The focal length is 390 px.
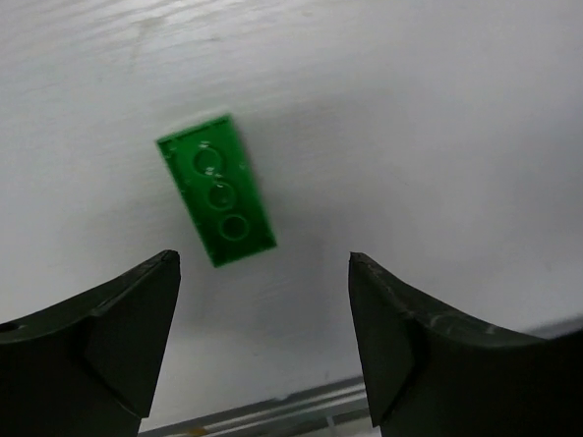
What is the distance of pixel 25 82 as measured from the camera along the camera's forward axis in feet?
0.496

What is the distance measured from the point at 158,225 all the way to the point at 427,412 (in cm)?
14.4

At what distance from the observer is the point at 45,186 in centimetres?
16.8

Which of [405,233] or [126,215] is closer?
[126,215]

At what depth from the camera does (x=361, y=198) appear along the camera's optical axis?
19.0 cm

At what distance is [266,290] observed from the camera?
0.203m

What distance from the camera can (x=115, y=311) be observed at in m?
0.091

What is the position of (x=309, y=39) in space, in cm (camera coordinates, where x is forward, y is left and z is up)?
(15.9, -0.7, 7.4)

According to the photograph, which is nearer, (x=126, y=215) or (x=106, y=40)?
(x=106, y=40)

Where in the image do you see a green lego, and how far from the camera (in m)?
[216, 203], 0.172 m

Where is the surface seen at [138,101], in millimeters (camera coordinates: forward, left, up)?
(160, 65, 49)

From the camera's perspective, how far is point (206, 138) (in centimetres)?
16.1

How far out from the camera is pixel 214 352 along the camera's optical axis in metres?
0.214

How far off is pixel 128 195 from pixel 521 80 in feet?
0.613

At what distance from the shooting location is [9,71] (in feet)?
0.488

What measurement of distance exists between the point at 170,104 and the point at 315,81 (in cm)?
6.3

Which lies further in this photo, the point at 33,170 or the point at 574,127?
the point at 574,127

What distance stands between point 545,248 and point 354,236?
0.108m
